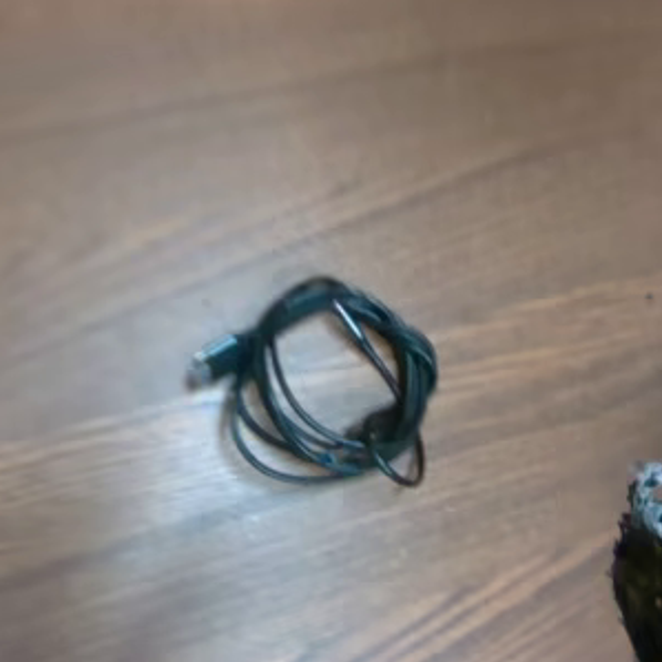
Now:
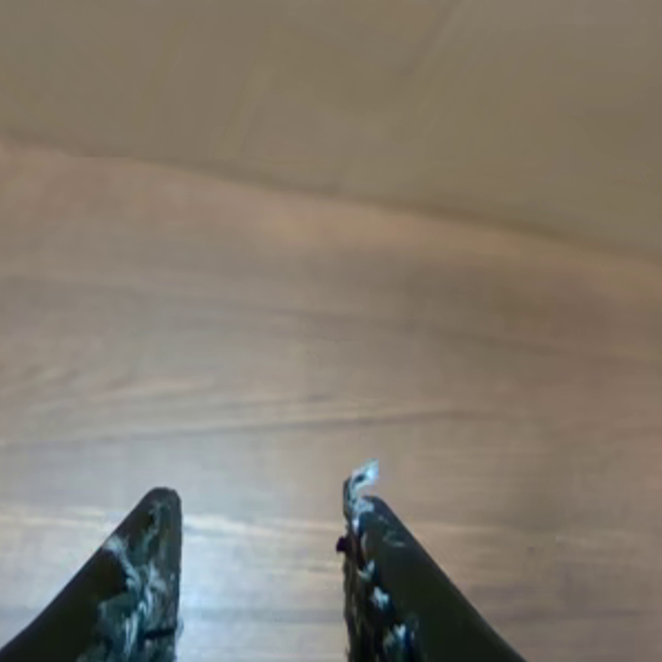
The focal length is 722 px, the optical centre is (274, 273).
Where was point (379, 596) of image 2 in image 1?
on the gripper
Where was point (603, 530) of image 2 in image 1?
out of view
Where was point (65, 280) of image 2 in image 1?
out of view
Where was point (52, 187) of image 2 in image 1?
out of view
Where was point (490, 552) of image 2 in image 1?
[601, 315]
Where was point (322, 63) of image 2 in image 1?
out of view
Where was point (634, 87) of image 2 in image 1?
out of view
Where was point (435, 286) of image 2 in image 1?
out of view
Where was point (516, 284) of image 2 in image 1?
out of view
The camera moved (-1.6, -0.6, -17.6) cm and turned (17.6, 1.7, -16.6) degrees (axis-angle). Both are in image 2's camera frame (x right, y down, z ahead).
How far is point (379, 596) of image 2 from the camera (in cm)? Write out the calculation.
In image 1: it moves with the camera, so can't triangulate
Depth by eye ≈ 7.1 cm
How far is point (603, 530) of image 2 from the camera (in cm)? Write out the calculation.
In image 1: out of view, so can't triangulate
Depth by eye ≈ 73.3 cm
